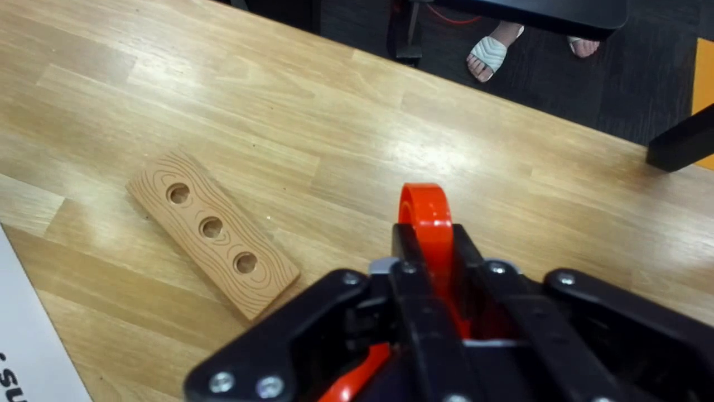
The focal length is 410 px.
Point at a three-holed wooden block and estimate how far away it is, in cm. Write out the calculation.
Pixel: (228, 244)
Edge pixels: (151, 166), (276, 298)
Apparent size = sqrt((276 - 151)^2 + (298 - 166)^2) = 182 px
Actual size ≈ 11.0 cm
Depth = focal length * actual size / apparent size = 410 * 11.0 / 182 = 24.8 cm
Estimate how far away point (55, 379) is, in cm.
20.1
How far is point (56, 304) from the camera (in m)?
0.22
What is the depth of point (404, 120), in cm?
28.1
